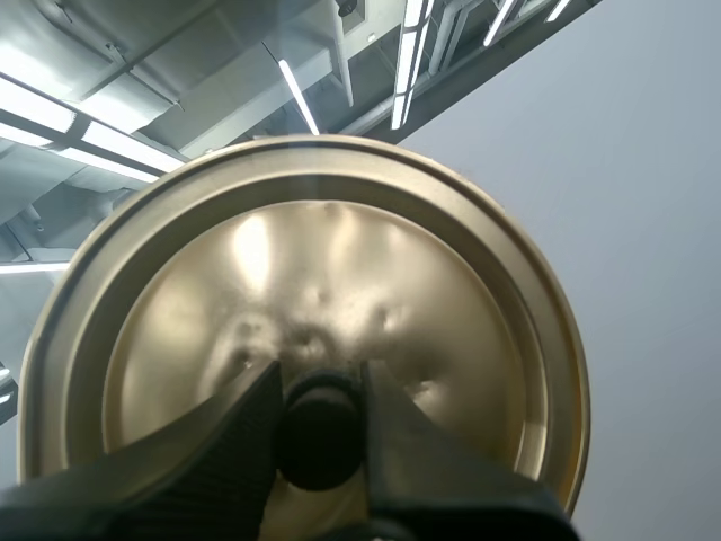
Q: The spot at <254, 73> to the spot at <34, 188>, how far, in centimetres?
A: 129.5 cm
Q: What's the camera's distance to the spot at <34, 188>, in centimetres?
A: 218.3 cm
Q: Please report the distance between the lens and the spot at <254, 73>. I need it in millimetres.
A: 2512 mm
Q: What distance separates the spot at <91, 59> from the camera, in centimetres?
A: 191.0 cm
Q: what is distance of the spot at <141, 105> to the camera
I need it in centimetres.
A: 226.3 cm
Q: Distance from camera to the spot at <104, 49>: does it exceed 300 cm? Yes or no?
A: no
